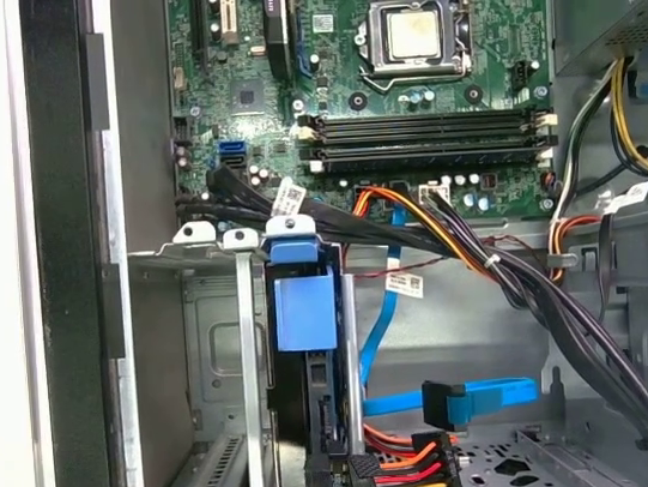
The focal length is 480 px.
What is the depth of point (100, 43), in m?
0.16
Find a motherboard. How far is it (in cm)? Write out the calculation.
Pixel: (422, 96)
Endpoints: (173, 109), (550, 109)
Apparent size = 550 - 173 = 377 px
Actual size ≈ 24.4 cm
Distance = focal length · actual size / apparent size = 480 · 24.4 / 377 = 31.1 cm
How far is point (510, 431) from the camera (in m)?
0.33
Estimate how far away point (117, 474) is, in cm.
16.1
